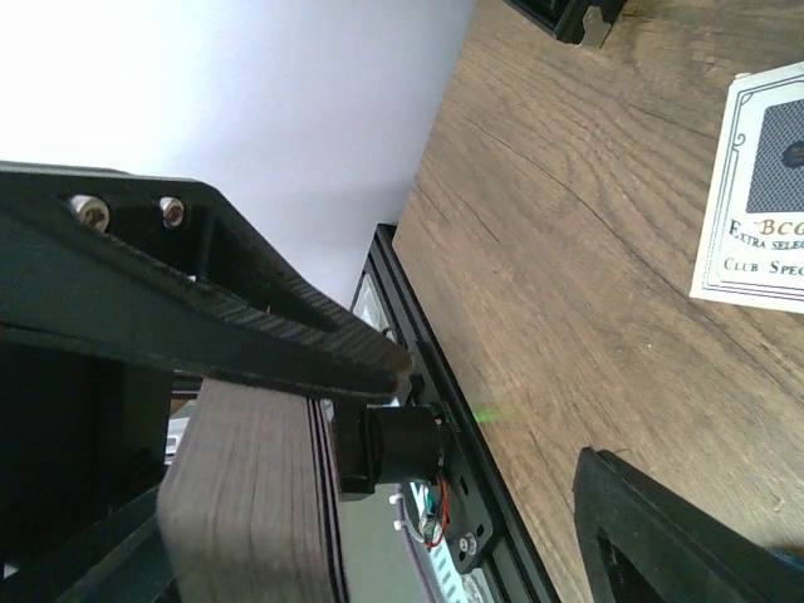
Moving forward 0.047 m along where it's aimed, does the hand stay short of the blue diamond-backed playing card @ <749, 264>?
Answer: yes
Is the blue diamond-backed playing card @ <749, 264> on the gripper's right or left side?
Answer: That's right.
